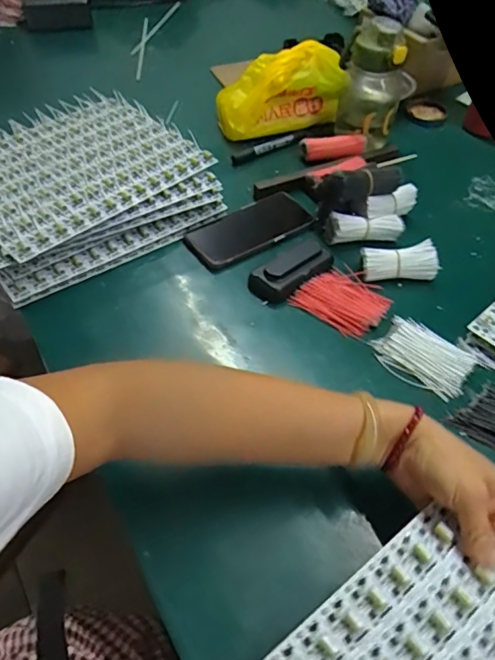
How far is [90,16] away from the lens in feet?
3.266

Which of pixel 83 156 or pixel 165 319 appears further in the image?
pixel 83 156

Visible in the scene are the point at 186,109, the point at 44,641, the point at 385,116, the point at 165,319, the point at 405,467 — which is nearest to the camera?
the point at 405,467

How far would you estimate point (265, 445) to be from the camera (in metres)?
0.367

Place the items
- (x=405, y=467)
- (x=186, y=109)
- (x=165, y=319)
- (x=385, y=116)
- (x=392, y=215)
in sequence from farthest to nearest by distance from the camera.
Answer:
(x=186, y=109), (x=385, y=116), (x=392, y=215), (x=165, y=319), (x=405, y=467)

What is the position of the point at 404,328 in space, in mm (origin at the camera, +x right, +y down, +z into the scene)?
(169, -2, 528)

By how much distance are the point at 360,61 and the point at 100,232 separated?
1.377 feet

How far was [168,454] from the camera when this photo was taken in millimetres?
347

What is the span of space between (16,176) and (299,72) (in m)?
0.418

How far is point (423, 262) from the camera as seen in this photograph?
1.868 feet

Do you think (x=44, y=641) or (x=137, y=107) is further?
(x=137, y=107)

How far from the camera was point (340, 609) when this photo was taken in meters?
0.339

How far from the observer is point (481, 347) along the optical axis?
52.1 cm

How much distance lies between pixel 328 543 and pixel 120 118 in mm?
624

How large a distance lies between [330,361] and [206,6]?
0.982 meters

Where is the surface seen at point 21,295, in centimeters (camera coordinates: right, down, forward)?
(-24.8, -3.8, 53.9)

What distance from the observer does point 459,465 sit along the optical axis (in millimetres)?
349

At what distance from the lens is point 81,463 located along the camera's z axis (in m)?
0.324

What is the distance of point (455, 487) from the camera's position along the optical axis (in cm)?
34.7

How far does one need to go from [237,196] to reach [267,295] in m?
0.191

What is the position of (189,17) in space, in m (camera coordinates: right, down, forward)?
(-0.125, -0.677, 1.064)

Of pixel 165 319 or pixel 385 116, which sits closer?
pixel 165 319

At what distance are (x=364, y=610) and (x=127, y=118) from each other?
2.206ft
